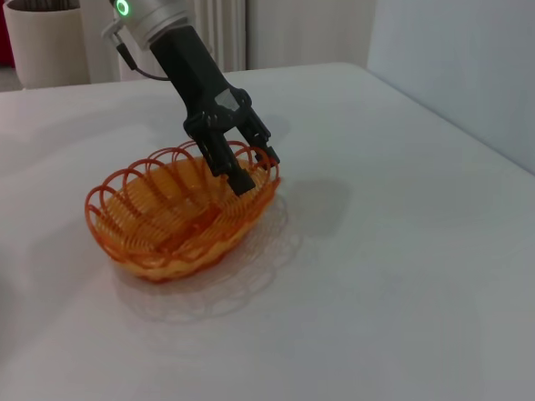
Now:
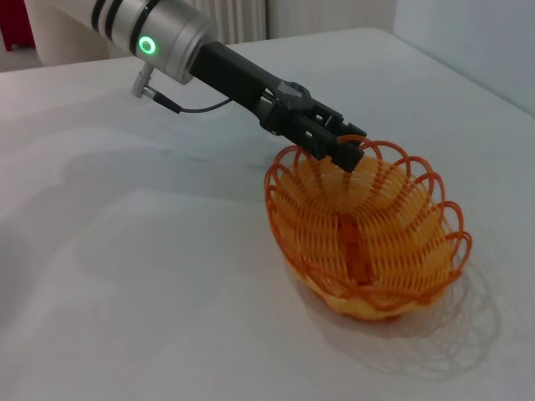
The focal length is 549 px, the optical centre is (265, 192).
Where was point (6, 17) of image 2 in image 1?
out of view
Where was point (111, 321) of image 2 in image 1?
[95, 335]
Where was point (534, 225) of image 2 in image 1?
[493, 252]
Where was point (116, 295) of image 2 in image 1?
[99, 310]
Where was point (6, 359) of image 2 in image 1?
out of view
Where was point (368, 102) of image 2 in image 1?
[343, 132]
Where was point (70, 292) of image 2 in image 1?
[55, 307]
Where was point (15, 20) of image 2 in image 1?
out of view
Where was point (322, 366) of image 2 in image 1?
[295, 379]
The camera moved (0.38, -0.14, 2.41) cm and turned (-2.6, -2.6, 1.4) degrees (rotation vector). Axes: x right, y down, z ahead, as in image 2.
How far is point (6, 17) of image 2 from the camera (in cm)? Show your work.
In image 1: out of view, so can't triangulate
Depth ≈ 232.5 cm
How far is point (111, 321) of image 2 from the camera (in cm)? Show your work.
In image 1: (95, 335)
Lens distortion: small
Corrected for the turn = (95, 335) rotated by (2.6, 2.6, -1.4) degrees = (127, 311)
Disparity in x = 127 - 111 = 16 px
Pixels from centre = 127 - 265 = -138 px
Depth = (focal length × move right - pixels from centre × move ahead) / disparity = (549 × 0.38 - (-138) × 2.41) / 16 = (208.62 - (-332.58)) / 16 = 541.2 / 16 = 33.8 cm
